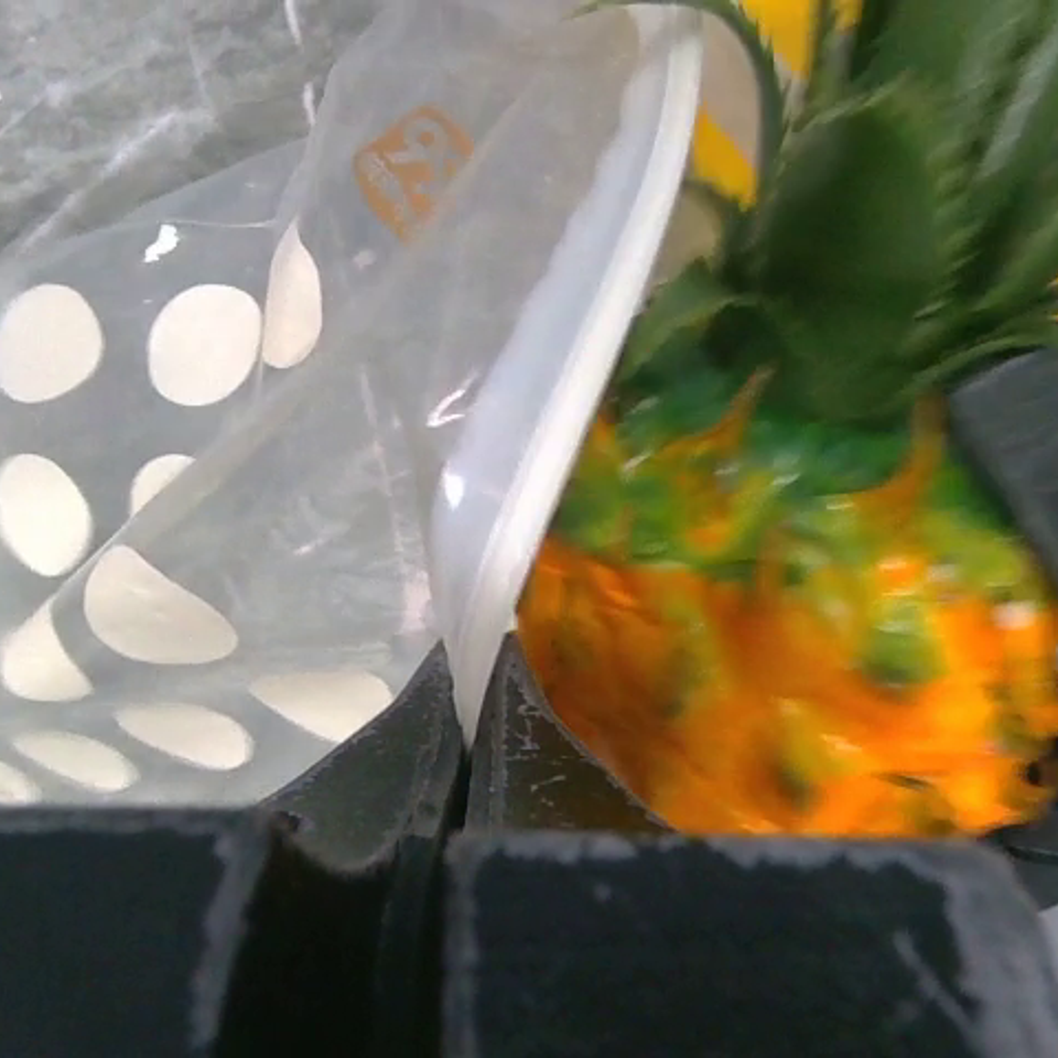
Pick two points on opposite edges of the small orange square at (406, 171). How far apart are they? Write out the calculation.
Real span ≈ 4.3 cm
Endpoints: (371, 207), (453, 124)
Span in the image = sqrt((453 - 371)^2 + (207 - 124)^2) = 117 px
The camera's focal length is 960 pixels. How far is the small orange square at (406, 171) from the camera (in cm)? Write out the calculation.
Depth = focal length * real span / span in the image = 960 * 4.3 / 117 = 35.3 cm
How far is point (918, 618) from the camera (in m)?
0.114
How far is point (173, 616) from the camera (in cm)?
33.2
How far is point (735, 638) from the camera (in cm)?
12.4
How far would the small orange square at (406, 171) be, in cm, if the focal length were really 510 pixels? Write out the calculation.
Depth = focal length * real span / span in the image = 510 * 4.3 / 117 = 18.7 cm
